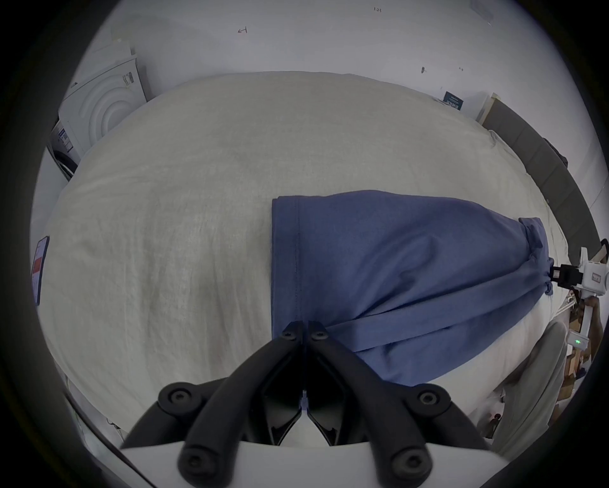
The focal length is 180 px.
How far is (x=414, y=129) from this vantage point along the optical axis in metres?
0.287

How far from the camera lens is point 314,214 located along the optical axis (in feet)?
0.497

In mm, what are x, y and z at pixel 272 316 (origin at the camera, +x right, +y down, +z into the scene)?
(-22, 50, 116)

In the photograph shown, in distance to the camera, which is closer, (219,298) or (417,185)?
(219,298)

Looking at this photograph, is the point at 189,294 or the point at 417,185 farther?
the point at 417,185

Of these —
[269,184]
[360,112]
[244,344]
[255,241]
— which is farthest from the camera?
[360,112]

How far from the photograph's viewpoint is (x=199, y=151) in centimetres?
19.5

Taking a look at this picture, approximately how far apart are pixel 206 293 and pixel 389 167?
0.244m

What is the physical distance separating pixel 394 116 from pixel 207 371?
51.0cm

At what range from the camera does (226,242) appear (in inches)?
5.45

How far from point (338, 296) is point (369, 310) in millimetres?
28

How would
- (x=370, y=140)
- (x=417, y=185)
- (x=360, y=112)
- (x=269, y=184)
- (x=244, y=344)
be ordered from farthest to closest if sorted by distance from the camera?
(x=360, y=112), (x=370, y=140), (x=417, y=185), (x=269, y=184), (x=244, y=344)

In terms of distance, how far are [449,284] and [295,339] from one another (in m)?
0.153

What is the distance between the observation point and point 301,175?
0.179 meters

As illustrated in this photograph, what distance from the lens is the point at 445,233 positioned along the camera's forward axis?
15.2 cm

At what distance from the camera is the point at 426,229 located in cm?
15.1

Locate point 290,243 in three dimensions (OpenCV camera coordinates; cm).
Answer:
(-1.1, -0.1, 14.1)

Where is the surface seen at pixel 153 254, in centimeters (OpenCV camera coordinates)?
(-13.9, 0.9, 12.7)

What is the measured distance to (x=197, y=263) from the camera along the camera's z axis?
0.128 metres

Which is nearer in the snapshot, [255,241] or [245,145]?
[255,241]

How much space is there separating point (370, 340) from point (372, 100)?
527 millimetres

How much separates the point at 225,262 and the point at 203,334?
0.057 m

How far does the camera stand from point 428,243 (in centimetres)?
14.6
